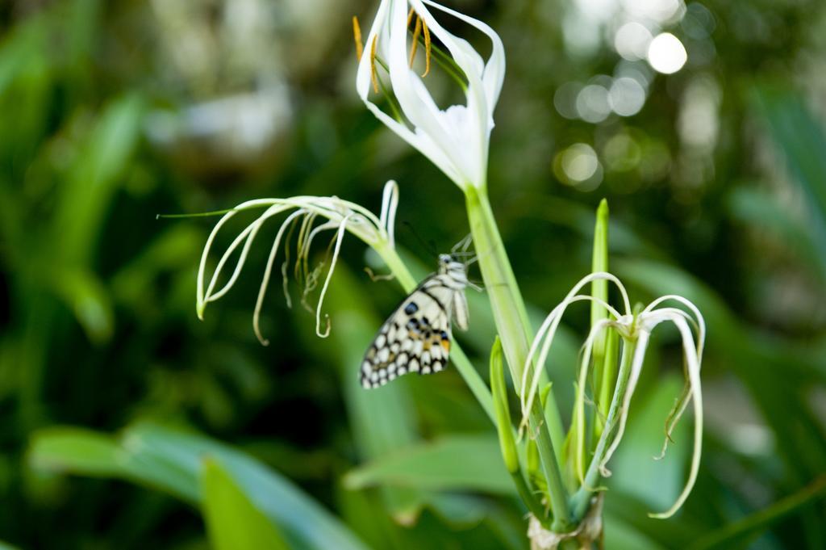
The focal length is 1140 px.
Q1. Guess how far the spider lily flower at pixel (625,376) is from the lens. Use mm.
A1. 328 mm

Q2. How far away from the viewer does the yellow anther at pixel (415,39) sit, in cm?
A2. 34.9 cm

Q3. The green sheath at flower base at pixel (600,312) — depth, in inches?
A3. 14.2 in

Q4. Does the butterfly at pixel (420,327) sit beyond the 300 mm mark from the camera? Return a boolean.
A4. true

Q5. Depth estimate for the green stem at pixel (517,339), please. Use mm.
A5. 349 mm

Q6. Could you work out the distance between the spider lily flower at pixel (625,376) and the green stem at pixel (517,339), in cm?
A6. 3.7 cm

